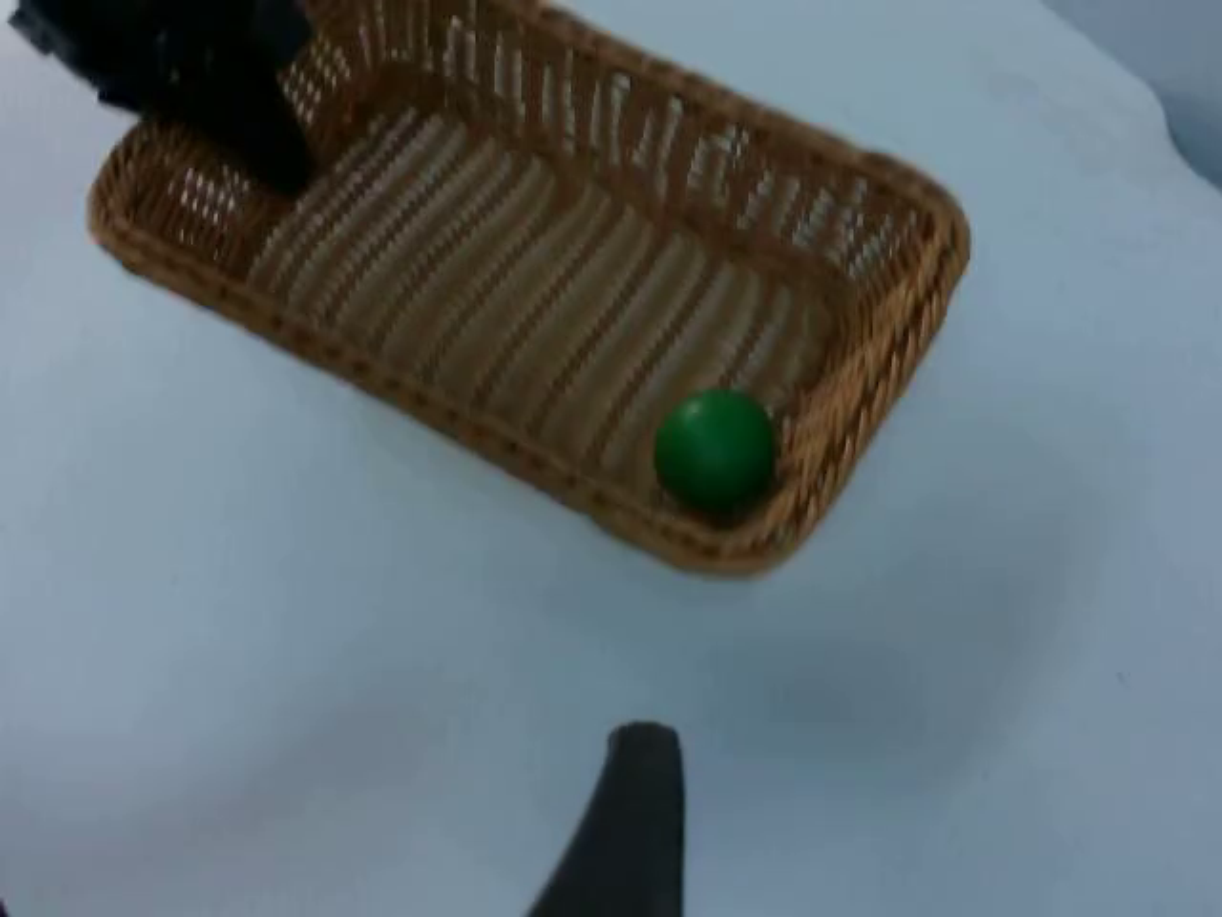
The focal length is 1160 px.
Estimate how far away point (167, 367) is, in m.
0.559
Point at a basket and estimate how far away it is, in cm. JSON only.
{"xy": [554, 237], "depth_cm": 59.7}
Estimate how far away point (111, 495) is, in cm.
52.6
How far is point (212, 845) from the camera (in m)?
0.456
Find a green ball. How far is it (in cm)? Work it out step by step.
Location: (715, 449)
Endpoints: (716, 390), (716, 514)
Apparent size = 514 - 390 = 124 px
Physical size ≈ 5.5 cm
Depth = focal length × physical size / apparent size = 1160 × 5.5 / 124 = 51.5 cm
